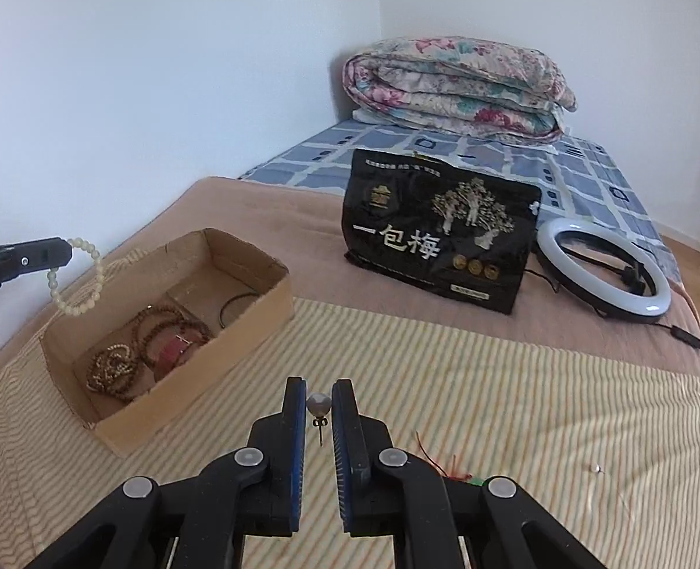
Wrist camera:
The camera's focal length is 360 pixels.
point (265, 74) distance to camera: 78.0 centimeters
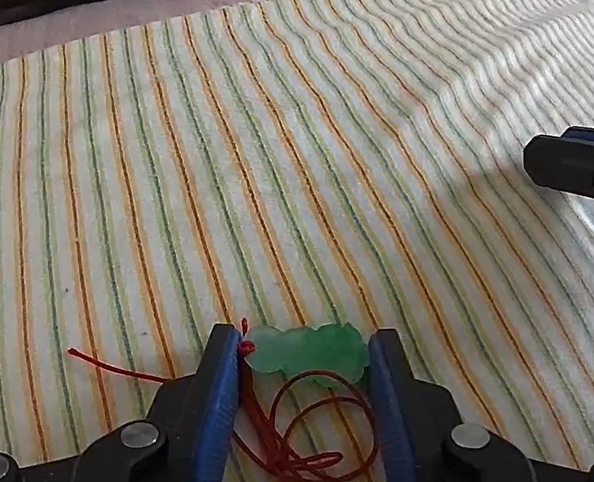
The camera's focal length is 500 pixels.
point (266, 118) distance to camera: 17.6 centimeters
